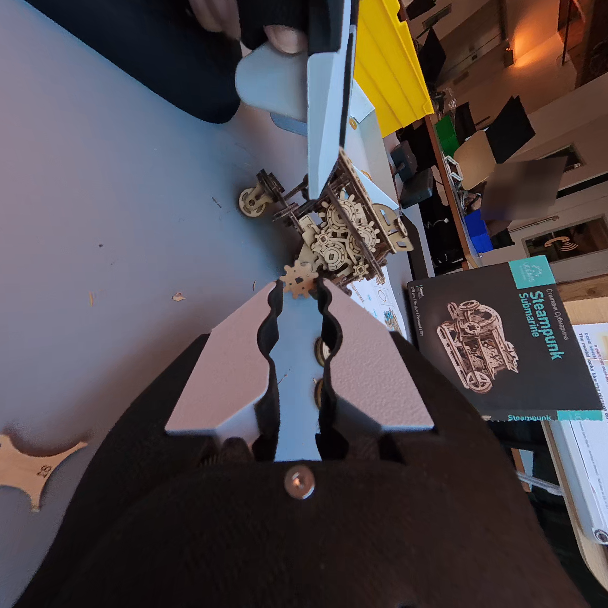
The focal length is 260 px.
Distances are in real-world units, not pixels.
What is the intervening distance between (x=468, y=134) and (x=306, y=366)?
11.782ft

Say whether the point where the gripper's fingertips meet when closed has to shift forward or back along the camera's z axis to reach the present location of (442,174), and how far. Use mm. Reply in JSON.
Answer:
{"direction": "forward", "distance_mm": 1539}

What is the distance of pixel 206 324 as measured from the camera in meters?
0.15

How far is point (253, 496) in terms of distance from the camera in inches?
1.90

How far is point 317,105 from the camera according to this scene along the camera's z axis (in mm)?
127

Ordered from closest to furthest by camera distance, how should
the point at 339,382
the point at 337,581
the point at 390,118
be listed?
the point at 337,581
the point at 339,382
the point at 390,118

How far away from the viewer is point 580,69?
3.97 meters

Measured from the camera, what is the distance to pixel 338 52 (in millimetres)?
116

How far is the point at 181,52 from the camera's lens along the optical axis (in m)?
0.15

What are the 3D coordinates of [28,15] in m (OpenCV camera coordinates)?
(-0.126, -0.133, 0.117)

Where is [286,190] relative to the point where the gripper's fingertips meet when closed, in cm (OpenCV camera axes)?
(-1.4, -9.2, 8.4)

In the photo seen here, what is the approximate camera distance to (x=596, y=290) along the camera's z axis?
191.6 centimetres

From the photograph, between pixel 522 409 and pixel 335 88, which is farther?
pixel 522 409

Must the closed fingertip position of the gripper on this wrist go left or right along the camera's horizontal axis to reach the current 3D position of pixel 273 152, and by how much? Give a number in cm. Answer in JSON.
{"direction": "left", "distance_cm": 2.7}

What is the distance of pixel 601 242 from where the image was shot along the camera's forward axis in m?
3.25

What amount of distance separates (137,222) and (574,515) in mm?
529

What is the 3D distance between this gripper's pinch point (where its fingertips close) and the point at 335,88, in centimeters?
9.8

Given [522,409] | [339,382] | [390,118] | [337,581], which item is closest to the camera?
[337,581]

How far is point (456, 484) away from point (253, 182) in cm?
21.5

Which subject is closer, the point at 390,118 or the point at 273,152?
the point at 273,152

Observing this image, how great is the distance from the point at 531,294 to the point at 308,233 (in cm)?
33.1

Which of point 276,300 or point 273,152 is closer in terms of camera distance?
point 276,300

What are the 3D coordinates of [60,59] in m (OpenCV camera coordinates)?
(-0.117, -0.117, 0.123)

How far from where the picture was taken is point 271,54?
132 mm

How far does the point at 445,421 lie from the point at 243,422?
2.04 inches

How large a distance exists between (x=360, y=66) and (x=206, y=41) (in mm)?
281

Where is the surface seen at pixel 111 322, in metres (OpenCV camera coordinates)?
(-0.085, 0.008, 0.112)
